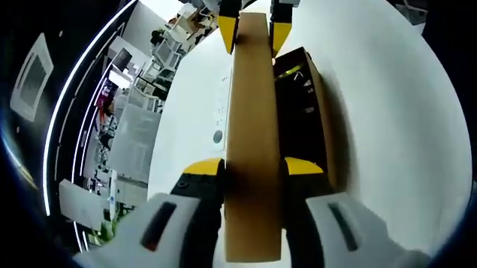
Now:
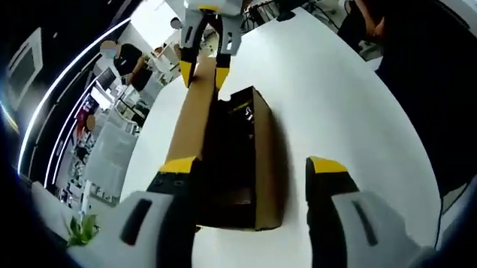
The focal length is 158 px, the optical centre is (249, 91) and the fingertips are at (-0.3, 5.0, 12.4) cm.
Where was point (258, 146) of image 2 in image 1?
[322, 120]
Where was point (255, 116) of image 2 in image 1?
[314, 83]
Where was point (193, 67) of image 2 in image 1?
[237, 24]
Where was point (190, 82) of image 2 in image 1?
[233, 44]
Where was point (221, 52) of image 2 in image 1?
[280, 1]
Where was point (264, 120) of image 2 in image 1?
[319, 88]
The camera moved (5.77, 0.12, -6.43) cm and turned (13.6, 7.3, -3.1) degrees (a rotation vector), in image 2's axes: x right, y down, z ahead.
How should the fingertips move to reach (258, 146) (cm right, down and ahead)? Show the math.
Match in image 1: (322, 120)
Lens distortion: too large to triangulate
Depth by eye ≈ 26.1 cm
Right of the camera ≈ 1.7 cm
Down from the camera ≈ 9.5 cm
Offset = (right, down, depth) - fingertips = (1.7, 9.5, 26.1) - (-0.3, 5.0, 12.4) = (2.0, 4.5, 13.7) cm
Between the fingers? no
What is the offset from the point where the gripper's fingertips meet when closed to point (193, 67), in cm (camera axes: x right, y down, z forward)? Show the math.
Match in image 1: (237, 24)
Lens distortion: too large to triangulate
Depth by eye ≈ 24.9 cm
Right of the camera ≈ -9.3 cm
Down from the camera ≈ -4.0 cm
Offset = (right, down, depth) - fingertips = (-9.3, -4.0, 24.9) - (-0.3, 5.0, 12.4) = (-9.0, -9.0, 12.5) cm
Between the fingers? no
